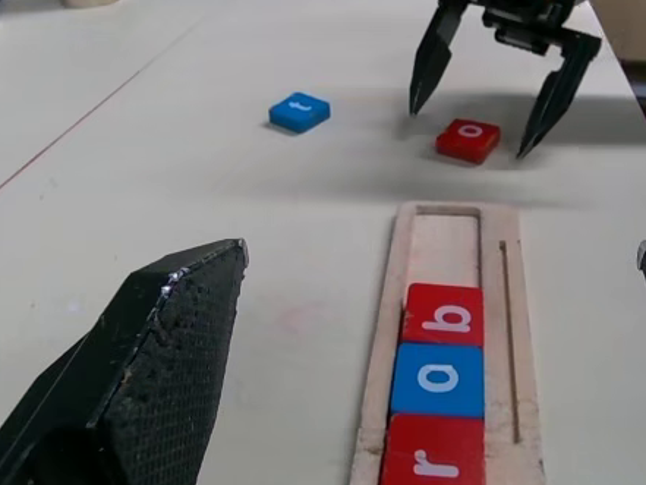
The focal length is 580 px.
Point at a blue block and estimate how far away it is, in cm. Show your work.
Position in the image: (438, 377)
Edges: (395, 377), (484, 383)
Span in pixels = sqrt((484 - 395)^2 + (383 - 377)^2) = 89 px
Physical span: about 3.1 cm
Depth = focal length * physical span / span in pixels = 580 * 3.1 / 89 = 20.2 cm
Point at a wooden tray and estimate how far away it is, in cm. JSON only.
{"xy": [447, 242], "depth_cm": 28.4}
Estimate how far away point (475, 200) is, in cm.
31.9
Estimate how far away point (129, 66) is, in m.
0.484
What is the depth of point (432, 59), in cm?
35.8
